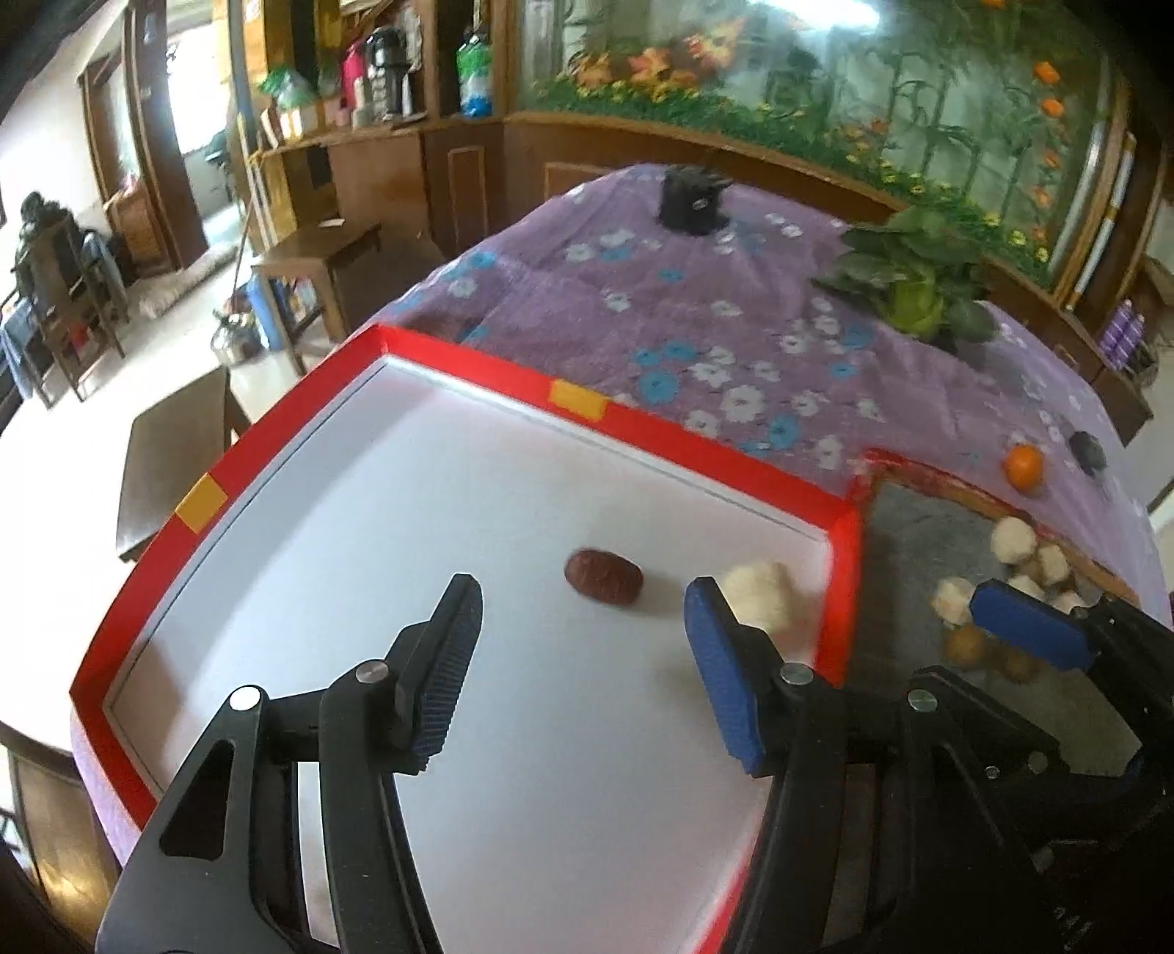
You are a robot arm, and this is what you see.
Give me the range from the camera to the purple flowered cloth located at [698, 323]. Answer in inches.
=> 11
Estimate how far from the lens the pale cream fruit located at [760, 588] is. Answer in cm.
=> 15
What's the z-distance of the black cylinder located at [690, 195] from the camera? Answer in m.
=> 0.36
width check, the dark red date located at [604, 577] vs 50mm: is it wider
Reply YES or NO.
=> NO
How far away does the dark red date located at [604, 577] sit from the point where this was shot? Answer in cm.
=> 16
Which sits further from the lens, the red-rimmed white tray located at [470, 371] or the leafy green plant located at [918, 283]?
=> leafy green plant
